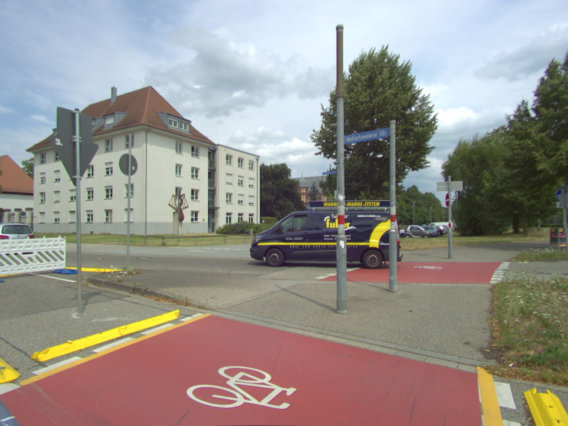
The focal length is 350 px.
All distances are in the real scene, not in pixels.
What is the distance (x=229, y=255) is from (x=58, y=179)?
39885mm

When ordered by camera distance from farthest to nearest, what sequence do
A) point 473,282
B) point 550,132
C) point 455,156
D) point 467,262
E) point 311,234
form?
point 455,156
point 550,132
point 467,262
point 311,234
point 473,282

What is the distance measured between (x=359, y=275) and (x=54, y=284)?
26.4ft

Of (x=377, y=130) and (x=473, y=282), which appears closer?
(x=377, y=130)

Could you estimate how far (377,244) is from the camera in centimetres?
1195

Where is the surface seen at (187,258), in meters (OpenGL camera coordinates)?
(-4.49, -2.05, -16.17)

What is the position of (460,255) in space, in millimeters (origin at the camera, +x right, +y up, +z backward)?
(8232, -1959, -17264)

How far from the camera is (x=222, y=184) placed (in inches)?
1940

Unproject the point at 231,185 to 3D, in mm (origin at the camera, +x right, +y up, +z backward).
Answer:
(-7762, 3943, -51335)

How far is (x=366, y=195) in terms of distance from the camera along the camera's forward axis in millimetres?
22665

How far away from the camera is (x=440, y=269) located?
1198cm

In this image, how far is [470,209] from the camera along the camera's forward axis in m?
40.8

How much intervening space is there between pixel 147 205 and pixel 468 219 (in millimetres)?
36020

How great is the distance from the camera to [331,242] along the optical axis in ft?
39.5

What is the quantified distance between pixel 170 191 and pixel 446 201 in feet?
105

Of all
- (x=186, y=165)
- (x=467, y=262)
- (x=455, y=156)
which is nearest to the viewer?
(x=467, y=262)

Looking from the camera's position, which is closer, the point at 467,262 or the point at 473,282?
the point at 473,282

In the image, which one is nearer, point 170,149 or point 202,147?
point 170,149

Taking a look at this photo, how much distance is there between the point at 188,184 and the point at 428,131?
30.5 meters

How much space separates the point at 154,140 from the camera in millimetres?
38666

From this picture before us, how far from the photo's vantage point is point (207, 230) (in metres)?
46.2

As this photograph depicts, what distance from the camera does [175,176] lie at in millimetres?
41420

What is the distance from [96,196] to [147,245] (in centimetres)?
2168
